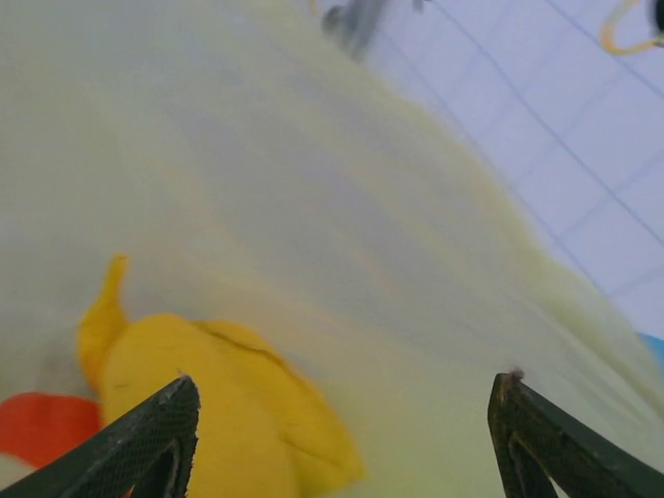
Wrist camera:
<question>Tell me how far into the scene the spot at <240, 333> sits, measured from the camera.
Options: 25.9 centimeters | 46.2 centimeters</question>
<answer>25.9 centimeters</answer>
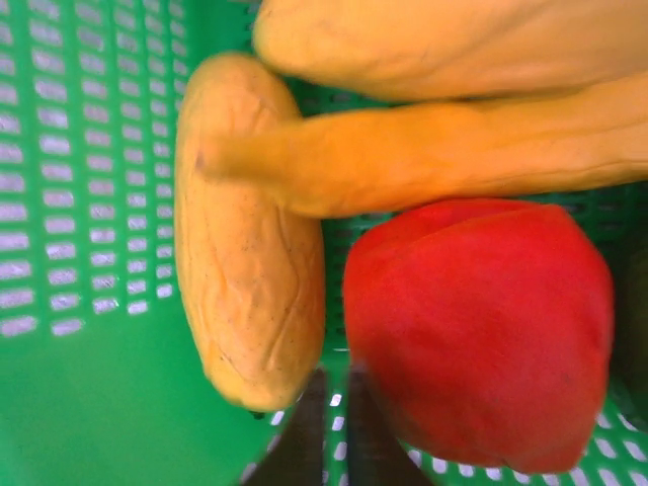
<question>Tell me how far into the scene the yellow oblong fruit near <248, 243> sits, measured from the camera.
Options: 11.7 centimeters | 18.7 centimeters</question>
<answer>11.7 centimeters</answer>
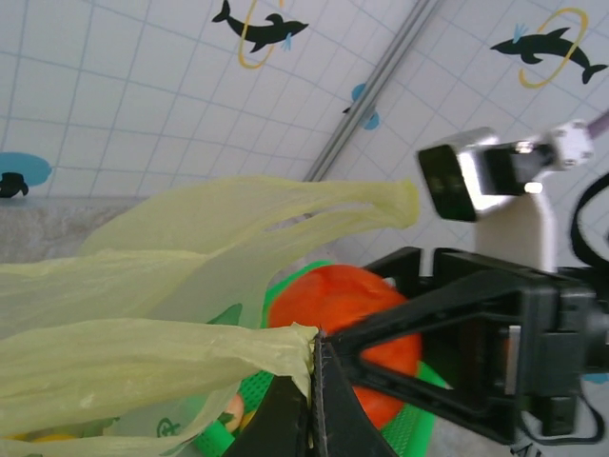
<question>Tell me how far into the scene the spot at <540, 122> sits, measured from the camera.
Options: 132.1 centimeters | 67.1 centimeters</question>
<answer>67.1 centimeters</answer>
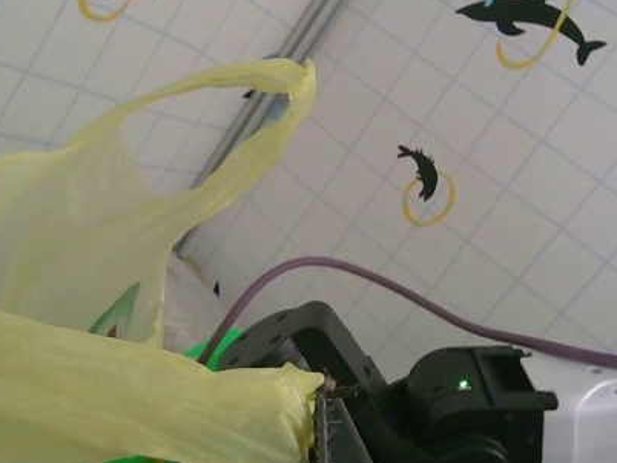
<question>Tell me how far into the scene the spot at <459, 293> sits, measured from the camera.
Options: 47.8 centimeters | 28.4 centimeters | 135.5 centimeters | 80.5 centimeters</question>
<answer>80.5 centimeters</answer>
